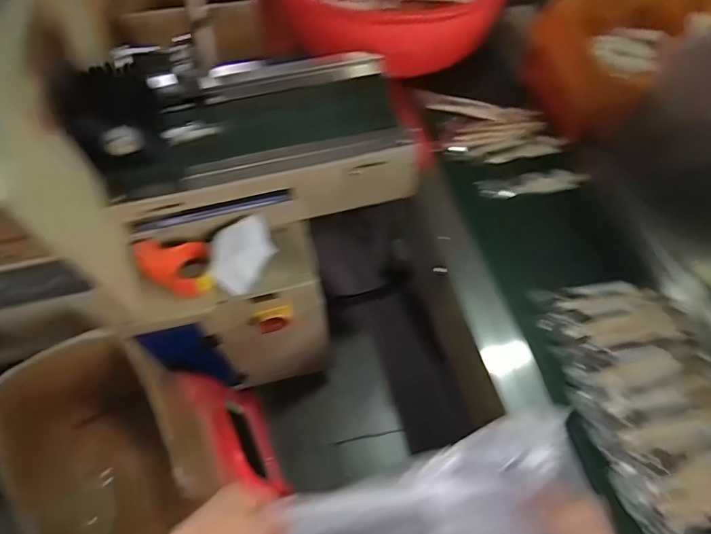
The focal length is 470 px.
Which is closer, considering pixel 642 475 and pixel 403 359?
pixel 642 475

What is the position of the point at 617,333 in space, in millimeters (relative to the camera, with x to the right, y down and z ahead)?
(479, 121, 856)

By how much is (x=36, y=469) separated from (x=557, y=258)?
104.0cm

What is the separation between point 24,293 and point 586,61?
1225 millimetres

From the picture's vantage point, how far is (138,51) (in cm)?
92.1

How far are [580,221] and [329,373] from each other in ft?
2.693

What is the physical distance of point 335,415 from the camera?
1.402m

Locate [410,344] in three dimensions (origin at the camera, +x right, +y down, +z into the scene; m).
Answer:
(0.174, 0.248, 1.495)

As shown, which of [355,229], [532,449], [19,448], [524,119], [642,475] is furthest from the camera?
[355,229]

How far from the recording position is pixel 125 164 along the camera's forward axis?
91.0cm

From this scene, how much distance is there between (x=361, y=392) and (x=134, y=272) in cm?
85.2

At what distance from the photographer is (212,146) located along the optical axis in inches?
45.04

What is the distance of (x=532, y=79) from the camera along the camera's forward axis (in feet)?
3.795

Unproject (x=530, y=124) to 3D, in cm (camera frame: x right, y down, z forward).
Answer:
(39.4, -32.1, 105.8)

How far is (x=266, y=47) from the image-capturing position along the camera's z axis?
1.178m

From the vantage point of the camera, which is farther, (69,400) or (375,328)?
(375,328)

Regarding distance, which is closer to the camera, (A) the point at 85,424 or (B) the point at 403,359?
(A) the point at 85,424

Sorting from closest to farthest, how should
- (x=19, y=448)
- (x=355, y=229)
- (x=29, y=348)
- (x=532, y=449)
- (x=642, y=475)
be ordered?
(x=532, y=449) → (x=642, y=475) → (x=19, y=448) → (x=29, y=348) → (x=355, y=229)

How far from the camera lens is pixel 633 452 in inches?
28.35

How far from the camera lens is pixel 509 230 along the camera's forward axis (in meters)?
0.996

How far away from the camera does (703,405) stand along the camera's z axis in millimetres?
771

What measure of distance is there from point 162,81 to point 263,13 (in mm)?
361

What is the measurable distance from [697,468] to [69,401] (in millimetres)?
1080
